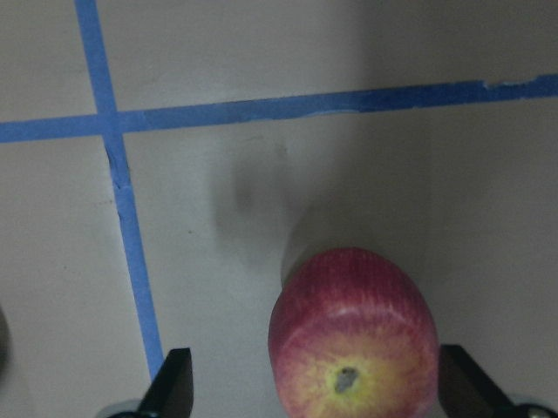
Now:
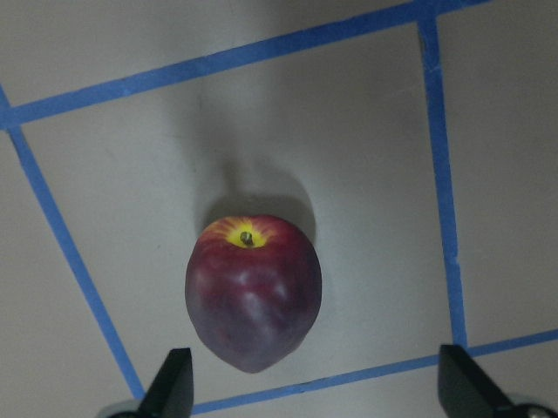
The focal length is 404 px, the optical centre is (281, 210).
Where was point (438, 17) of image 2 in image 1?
[125, 138]
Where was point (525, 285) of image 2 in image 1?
out of view
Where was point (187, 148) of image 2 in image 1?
out of view
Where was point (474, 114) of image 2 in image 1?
[175, 243]
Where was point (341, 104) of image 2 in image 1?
[28, 209]
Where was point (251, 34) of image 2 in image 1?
out of view
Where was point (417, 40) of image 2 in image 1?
[104, 158]
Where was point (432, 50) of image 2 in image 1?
[121, 171]
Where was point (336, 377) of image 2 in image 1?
out of view
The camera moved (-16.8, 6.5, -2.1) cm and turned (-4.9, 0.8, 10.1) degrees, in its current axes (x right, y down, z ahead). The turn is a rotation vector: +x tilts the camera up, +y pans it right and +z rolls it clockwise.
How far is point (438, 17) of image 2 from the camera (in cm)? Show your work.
Match in image 1: (125, 138)
Lens distortion: small
Corrected for the turn = (125, 138) rotated by (4.9, -0.8, -10.1) degrees = (102, 131)
Disparity in x = 102 − 438 = -336 px
Pixels from centre = 102 − 281 = -179 px
Depth = (focal length × move right − pixels from centre × move ahead) ÷ disparity = (404 × (-16.8) − (-179) × (-2.1)) ÷ (-336) = (-6787.2 − 375.9) ÷ (-336) = -7163.1 ÷ (-336) = 21.3 cm
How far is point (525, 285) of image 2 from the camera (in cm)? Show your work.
Match in image 1: out of view, so can't triangulate
Depth by eye ≈ 27.9 cm
